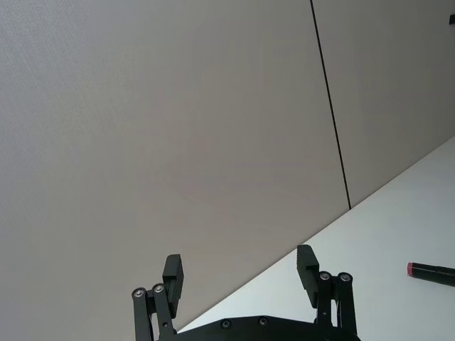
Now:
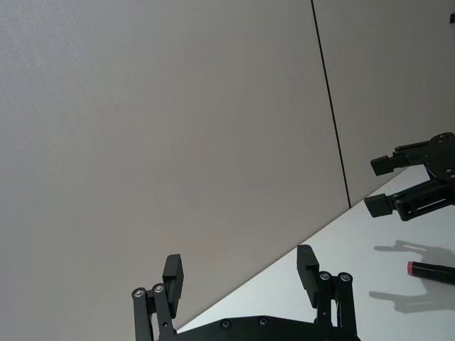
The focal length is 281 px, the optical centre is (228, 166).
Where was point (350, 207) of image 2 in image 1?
[350, 207]
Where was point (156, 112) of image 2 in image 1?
[156, 113]
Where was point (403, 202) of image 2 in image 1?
moved
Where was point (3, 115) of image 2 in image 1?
[5, 117]
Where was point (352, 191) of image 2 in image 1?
[352, 192]
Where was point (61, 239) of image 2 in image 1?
[62, 240]
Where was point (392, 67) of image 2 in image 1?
[393, 67]
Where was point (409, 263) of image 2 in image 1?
[409, 264]
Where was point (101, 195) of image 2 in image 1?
[101, 196]
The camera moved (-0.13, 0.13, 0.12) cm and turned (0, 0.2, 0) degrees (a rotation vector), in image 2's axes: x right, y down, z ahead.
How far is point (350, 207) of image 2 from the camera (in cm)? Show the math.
Match in image 1: (350, 207)
Lens distortion: small
Corrected for the turn = (350, 207) rotated by (0, -0.2, 0) degrees = (349, 207)
Shift in x = 349 - 350 = -1 px, too small to triangulate
Estimated depth ~ 49.6 cm
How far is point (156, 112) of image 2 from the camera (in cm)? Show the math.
Match in image 1: (156, 113)
Lens distortion: small
Corrected for the turn = (156, 113) rotated by (0, -0.2, 0) degrees = (155, 113)
Shift in x = 155 - 156 = -1 px, too small to triangulate
Estimated depth ~ 31.4 cm
